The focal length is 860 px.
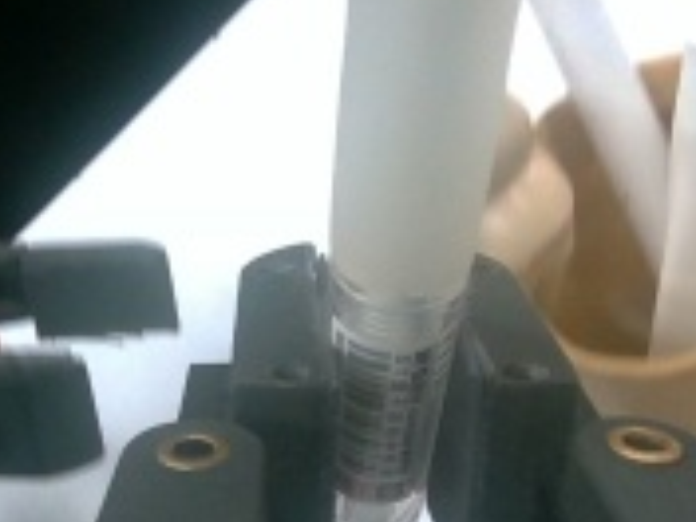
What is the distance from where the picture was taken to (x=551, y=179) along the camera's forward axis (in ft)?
0.523

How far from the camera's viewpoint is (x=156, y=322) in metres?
0.220

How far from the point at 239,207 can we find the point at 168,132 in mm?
124

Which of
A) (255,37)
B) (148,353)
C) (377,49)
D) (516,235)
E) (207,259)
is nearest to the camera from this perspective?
(377,49)

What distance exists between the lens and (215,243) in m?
0.371

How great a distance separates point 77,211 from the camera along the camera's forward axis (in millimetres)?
473

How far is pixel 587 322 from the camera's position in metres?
0.192

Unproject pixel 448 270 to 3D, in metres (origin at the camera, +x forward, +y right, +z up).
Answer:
(0.083, 0.009, -0.001)

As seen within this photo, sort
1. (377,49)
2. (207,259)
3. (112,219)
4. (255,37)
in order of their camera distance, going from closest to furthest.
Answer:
(377,49)
(207,259)
(112,219)
(255,37)

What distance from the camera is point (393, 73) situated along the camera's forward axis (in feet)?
0.232

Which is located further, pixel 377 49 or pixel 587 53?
pixel 587 53

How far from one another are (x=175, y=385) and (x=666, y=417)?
21.6cm

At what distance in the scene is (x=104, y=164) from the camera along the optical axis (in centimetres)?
50.2

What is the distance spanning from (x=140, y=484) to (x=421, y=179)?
3.5cm

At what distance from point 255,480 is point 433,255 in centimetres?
2.7

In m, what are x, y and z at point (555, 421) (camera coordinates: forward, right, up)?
(0.079, 0.019, -0.015)

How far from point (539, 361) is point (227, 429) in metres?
0.030

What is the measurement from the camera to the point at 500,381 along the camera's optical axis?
3.09 inches

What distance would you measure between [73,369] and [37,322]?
6.6 centimetres

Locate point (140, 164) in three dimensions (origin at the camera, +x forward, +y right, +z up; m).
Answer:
(0.474, -0.115, 0.053)

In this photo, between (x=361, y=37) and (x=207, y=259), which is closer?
(x=361, y=37)

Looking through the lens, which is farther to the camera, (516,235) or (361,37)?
(516,235)

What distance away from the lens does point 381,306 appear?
0.278 ft
